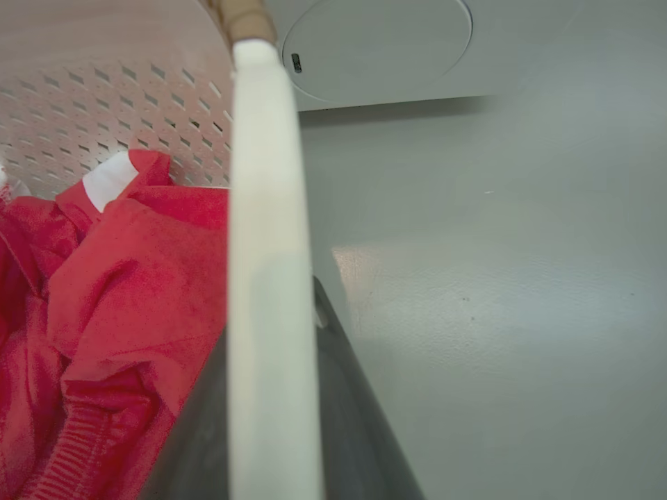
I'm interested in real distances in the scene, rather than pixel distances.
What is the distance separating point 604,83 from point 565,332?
0.178 metres

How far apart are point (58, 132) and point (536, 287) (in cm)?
31.1

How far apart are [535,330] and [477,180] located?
113 mm

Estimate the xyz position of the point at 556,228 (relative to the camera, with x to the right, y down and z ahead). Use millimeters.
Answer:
(153, -15, 253)

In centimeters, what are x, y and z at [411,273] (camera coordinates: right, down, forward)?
(5.7, 1.7, 25.9)

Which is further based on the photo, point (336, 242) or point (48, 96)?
point (336, 242)

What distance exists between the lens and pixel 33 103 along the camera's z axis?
16.2cm

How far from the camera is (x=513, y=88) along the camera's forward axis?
0.273 meters

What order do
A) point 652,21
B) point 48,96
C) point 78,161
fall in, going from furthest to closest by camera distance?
point 652,21 > point 78,161 > point 48,96

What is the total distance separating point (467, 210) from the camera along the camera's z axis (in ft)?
0.863

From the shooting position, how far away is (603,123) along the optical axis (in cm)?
26.1

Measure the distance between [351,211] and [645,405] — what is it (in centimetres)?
23.2

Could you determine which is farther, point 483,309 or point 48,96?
point 483,309

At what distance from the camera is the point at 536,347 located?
240 millimetres

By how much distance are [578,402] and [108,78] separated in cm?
33.0

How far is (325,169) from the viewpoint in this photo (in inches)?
10.89

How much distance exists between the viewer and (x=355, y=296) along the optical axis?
258 millimetres

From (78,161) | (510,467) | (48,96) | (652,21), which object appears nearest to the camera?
(48,96)

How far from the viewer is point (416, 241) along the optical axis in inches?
10.36

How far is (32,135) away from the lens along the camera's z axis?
0.573 ft

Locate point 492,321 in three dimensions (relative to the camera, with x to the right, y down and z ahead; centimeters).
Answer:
(11.0, 5.0, 24.7)

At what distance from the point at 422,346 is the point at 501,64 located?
0.205m
